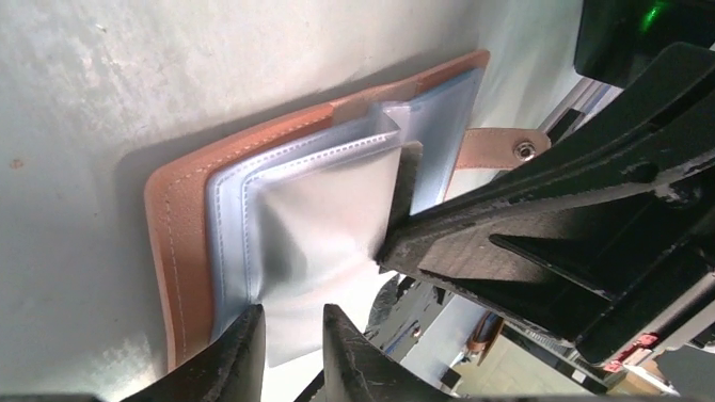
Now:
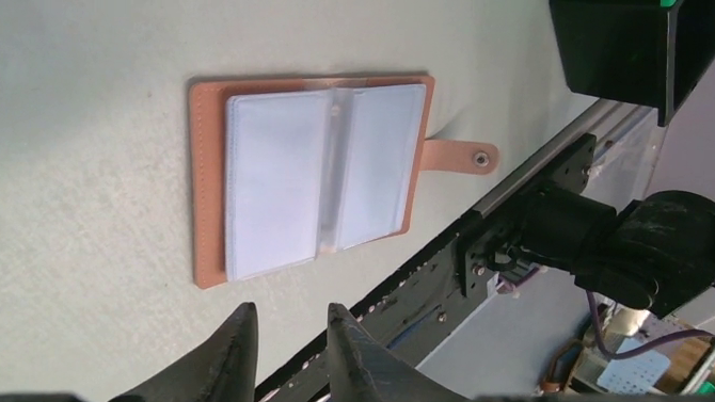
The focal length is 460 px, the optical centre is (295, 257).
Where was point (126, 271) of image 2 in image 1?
out of view
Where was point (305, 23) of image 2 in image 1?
out of view
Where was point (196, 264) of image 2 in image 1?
out of view
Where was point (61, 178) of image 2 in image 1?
out of view
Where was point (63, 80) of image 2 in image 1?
out of view
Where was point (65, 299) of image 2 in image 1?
out of view
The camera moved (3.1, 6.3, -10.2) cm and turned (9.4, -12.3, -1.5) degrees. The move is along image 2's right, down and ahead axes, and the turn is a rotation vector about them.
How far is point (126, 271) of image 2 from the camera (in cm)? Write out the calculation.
Same point in image 1: out of view, so can't triangulate
Depth ≈ 21.4 cm
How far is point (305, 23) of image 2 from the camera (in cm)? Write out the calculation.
Same point in image 1: out of view, so can't triangulate
Depth ≈ 21.3 cm
